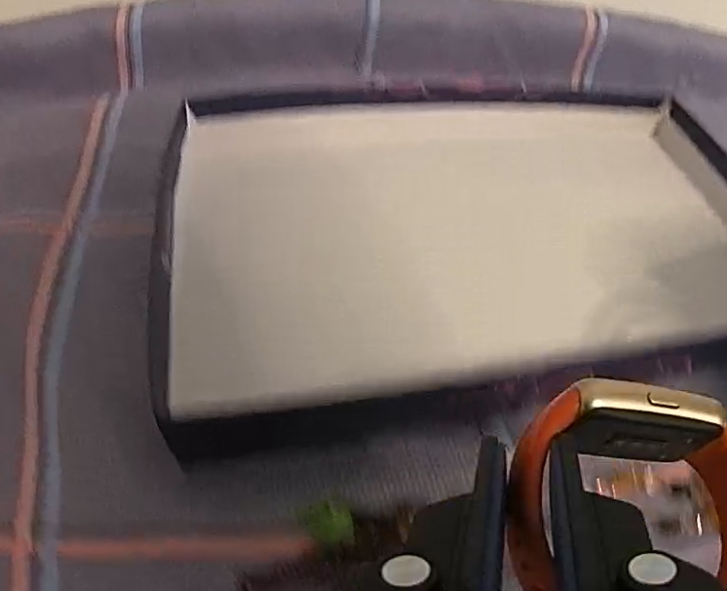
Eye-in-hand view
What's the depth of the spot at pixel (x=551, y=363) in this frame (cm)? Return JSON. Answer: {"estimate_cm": 18.8}
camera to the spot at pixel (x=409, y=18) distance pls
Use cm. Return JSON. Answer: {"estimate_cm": 37.7}
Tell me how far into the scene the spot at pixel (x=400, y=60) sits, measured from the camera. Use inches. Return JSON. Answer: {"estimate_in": 15.5}
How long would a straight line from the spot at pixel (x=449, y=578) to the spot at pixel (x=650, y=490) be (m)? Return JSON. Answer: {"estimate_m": 0.143}
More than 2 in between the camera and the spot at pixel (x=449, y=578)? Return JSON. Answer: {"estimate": true}
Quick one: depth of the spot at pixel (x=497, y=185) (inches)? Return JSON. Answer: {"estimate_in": 11.7}
